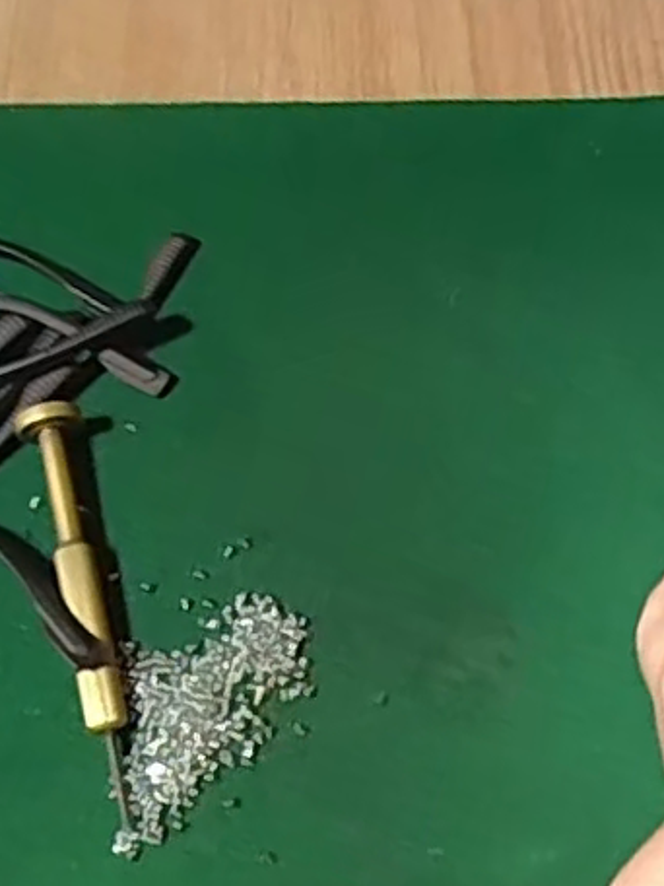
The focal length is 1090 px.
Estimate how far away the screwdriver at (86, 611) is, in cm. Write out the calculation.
Opposite edges: (49, 401), (121, 831)
Actual span across the view ≈ 9.6 cm
Apparent span = sqrt((121 - 49)^2 + (831 - 401)^2) = 436 px
Distance from the camera = focal length * actual span / apparent span = 1090 * 9.6 / 436 = 24.0 cm
